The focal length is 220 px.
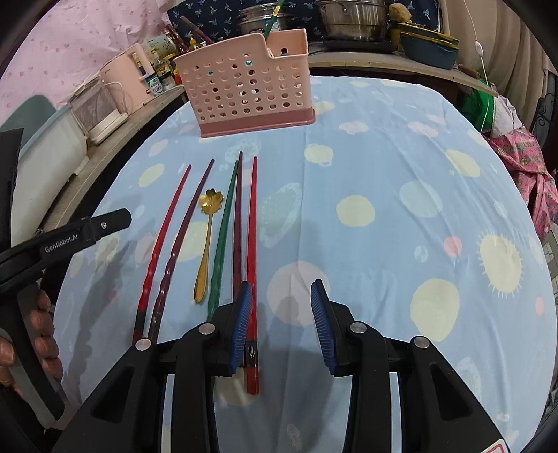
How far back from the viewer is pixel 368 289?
0.460 feet

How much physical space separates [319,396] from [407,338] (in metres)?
0.069

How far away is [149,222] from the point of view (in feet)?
0.741

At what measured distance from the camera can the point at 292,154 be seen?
239mm

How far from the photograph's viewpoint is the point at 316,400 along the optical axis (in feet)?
0.343

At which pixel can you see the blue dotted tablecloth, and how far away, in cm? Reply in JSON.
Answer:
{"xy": [401, 167], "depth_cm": 19.8}

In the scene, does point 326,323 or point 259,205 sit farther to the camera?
point 259,205

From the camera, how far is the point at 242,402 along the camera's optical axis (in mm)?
110

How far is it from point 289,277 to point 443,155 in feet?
0.779

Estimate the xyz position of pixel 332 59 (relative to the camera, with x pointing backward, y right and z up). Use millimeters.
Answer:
(-467, 151, 511)

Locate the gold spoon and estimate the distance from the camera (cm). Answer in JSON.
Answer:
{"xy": [206, 240], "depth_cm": 19.3}

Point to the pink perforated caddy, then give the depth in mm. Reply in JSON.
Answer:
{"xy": [244, 94], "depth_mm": 250}

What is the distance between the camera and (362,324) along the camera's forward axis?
3.00 inches

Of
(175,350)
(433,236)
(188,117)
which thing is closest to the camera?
(175,350)

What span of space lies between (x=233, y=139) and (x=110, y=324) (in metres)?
0.285

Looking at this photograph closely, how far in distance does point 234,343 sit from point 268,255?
0.338 feet

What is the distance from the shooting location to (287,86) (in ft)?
0.777

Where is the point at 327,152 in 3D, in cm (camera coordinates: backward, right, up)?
(-22.9, 5.4, 9.3)

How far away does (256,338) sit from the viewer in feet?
0.445

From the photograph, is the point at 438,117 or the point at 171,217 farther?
the point at 438,117
